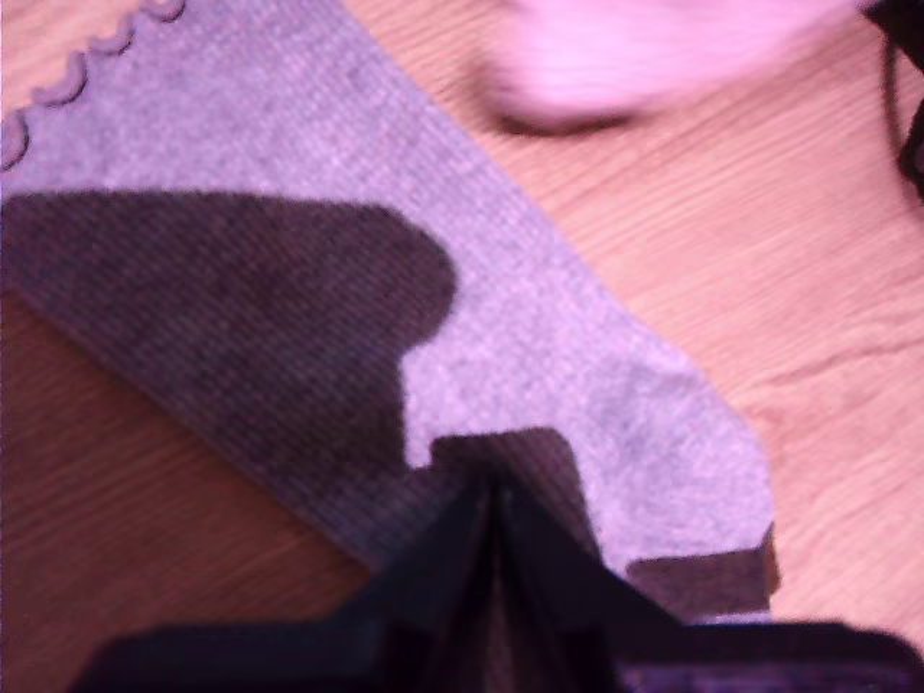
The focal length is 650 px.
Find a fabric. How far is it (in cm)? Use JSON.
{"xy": [251, 217], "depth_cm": 13.1}
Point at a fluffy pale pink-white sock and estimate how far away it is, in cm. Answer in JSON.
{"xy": [569, 61], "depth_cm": 15.6}
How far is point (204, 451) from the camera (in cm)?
12.5
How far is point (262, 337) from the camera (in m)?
0.129
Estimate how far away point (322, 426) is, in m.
0.129
